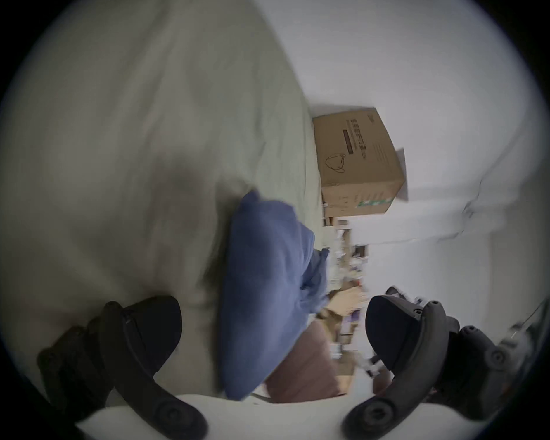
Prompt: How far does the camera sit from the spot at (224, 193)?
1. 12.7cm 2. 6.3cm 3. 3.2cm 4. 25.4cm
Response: 1

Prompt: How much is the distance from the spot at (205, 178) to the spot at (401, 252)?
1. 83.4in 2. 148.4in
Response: 2

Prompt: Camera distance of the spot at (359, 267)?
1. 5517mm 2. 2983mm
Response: 2

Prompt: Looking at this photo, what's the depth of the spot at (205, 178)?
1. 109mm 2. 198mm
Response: 1

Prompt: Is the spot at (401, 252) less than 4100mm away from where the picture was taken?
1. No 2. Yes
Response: 2

